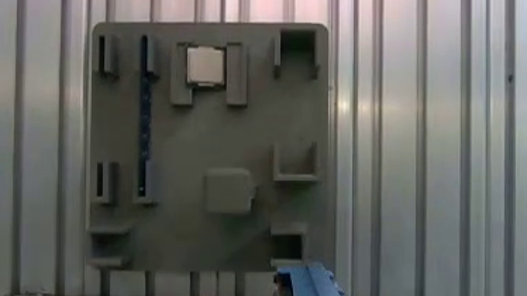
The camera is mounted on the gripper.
Operator: Is the grey tray at (207, 120)'s width bigger than 400mm? Answer yes or no.
Robot: no
Operator: The small square chip at (205, 65) — how wide is it in reality?
Robot: about 31mm
Operator: Guess how far the small square chip at (205, 65) is from the lens.
Robot: about 480mm
